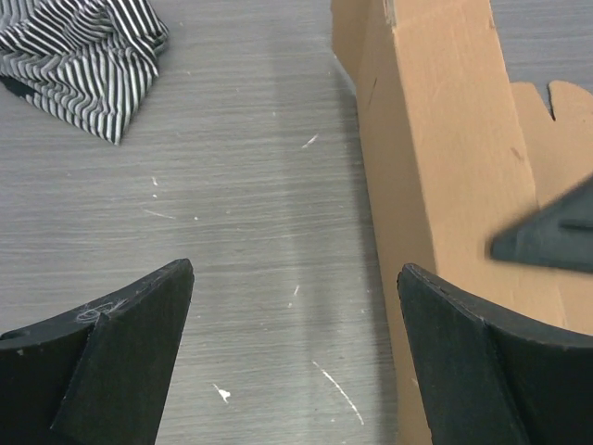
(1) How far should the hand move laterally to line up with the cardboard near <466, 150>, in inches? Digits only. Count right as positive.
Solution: +4.0
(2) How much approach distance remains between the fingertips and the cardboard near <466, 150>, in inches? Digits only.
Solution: 3.5
